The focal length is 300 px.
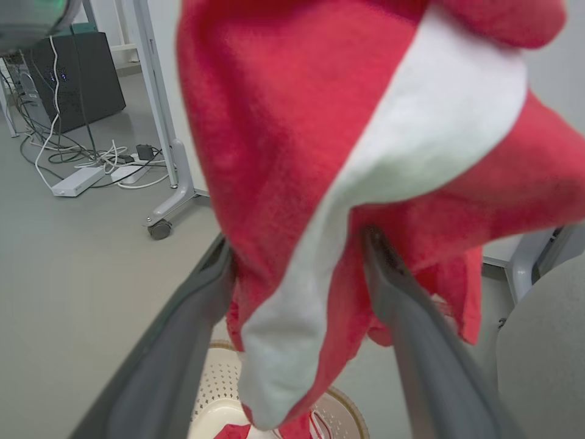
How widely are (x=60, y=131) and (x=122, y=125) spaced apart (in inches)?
11.84

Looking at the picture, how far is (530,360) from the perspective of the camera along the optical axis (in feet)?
1.153

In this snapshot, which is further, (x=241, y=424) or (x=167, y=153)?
(x=167, y=153)

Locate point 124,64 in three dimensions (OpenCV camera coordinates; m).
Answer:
(-1.420, -1.312, 2.509)

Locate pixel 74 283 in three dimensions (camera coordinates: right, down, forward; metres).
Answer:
(-0.551, 0.162, 0.759)

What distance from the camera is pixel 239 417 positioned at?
482 millimetres

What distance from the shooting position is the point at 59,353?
1.994ft

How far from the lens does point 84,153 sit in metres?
1.405

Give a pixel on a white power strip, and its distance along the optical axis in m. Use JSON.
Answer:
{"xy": [77, 181], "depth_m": 1.144}

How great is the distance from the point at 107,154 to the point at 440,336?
1576 millimetres

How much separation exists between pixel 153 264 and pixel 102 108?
1523 mm

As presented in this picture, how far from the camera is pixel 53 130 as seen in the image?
1.535 metres

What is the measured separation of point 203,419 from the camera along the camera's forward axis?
48.9 cm

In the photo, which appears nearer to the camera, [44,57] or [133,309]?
[133,309]

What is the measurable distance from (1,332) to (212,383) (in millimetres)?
540

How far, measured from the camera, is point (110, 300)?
0.717 metres

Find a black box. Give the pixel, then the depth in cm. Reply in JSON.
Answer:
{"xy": [91, 79], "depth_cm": 171.6}

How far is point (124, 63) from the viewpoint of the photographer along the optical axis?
2509 mm

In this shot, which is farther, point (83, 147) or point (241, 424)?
point (83, 147)
